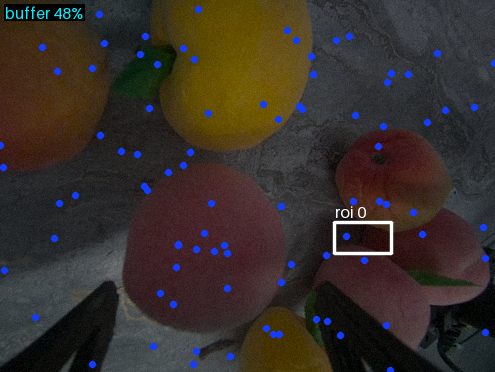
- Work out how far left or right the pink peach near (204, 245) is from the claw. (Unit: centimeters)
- left: 0.5 centimeters
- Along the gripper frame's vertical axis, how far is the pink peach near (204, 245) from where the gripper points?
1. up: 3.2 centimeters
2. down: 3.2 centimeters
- 1
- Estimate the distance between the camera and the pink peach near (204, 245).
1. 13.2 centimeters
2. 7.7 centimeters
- 2
